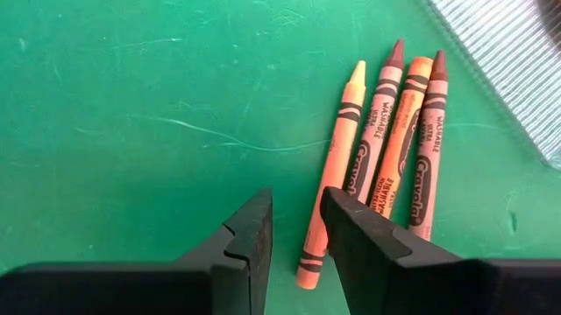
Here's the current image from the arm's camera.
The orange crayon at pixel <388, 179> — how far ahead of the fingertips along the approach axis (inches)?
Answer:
0.3 in.
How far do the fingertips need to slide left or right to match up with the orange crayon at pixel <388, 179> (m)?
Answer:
Right by 0.034 m.
